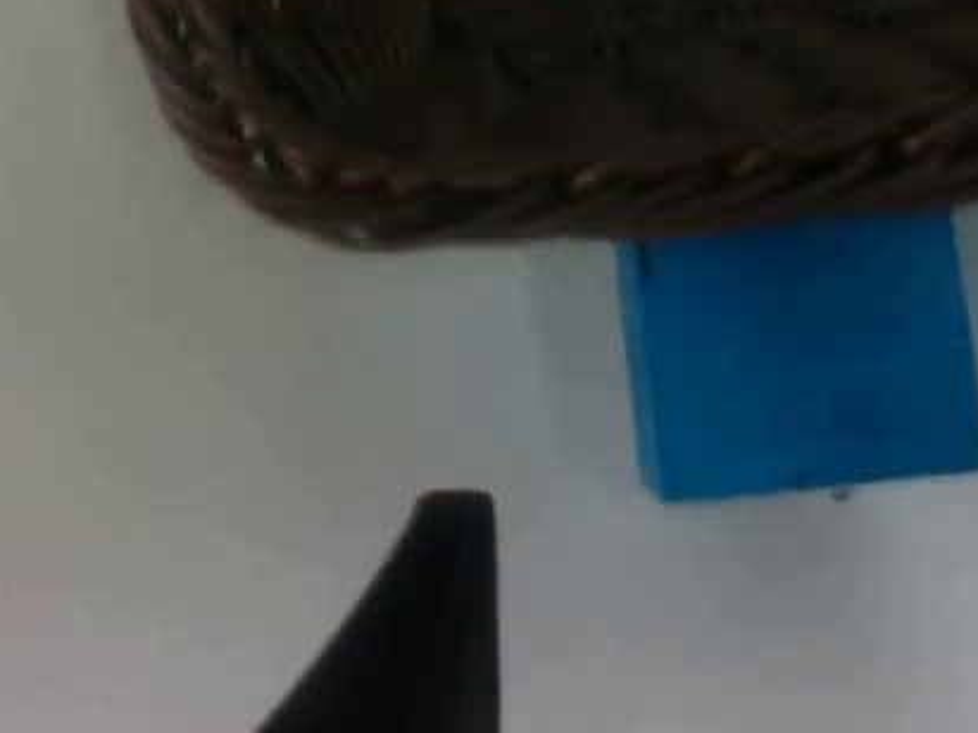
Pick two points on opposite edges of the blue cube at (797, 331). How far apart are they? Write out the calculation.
True span ~ 3.9 cm
Edges: (783, 224), (819, 488)
Apparent span = sqrt((819 - 783)**2 + (488 - 224)**2) = 266 px
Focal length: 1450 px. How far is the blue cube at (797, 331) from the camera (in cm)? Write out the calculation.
Distance from the camera = focal length * true span / apparent span = 1450 * 3.9 / 266 = 21.3 cm
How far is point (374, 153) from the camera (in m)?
0.210
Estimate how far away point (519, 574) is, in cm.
26.1
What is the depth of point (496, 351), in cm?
26.8
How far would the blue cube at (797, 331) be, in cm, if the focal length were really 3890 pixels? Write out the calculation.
Distance from the camera = focal length * true span / apparent span = 3890 * 3.9 / 266 = 57.0 cm
